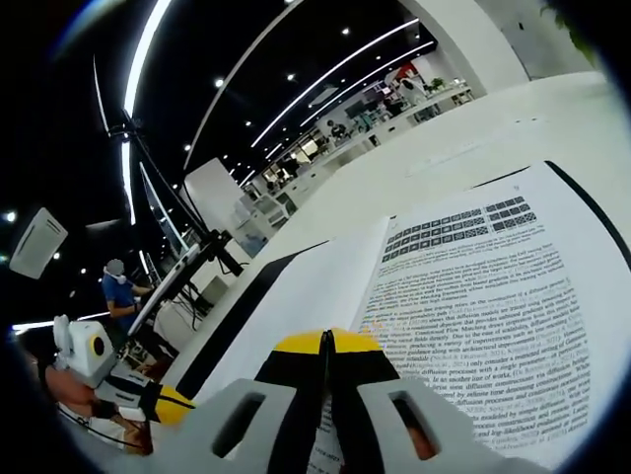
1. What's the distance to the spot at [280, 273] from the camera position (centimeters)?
33.3 centimeters
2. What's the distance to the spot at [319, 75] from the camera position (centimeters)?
384.2 centimeters
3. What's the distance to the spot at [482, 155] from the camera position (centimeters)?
20.3 centimeters
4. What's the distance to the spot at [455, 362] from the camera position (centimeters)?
6.8 centimeters
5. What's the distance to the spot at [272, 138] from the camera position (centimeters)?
522.5 centimeters
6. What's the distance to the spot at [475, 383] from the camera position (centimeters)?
5.3 centimeters
